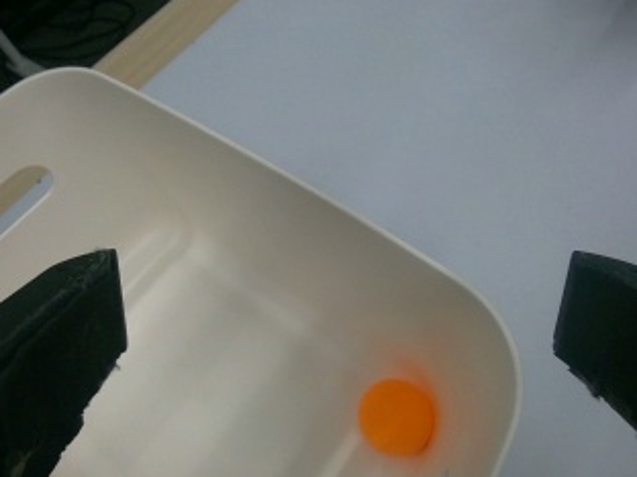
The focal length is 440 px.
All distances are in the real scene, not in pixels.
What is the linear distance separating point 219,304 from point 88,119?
143mm

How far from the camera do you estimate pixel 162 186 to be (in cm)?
29.1

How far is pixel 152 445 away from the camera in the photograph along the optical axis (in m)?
0.268

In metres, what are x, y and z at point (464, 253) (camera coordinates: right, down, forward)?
(0.102, 0.011, 0.315)

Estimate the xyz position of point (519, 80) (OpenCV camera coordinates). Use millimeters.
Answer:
(171, -135, 383)

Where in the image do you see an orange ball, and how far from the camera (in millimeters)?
(397,416), 247 millimeters

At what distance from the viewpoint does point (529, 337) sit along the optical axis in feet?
0.936

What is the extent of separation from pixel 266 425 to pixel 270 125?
0.242 metres

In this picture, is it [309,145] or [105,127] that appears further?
[309,145]

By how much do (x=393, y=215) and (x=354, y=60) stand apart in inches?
6.64

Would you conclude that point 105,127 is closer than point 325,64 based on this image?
Yes

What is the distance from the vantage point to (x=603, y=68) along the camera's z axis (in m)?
0.381

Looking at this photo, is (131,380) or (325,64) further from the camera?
(325,64)

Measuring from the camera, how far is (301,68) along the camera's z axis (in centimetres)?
41.2

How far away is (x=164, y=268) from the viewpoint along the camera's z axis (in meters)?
0.321

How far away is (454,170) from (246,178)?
204 millimetres

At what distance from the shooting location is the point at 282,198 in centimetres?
19.1

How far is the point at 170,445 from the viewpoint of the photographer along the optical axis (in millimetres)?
267
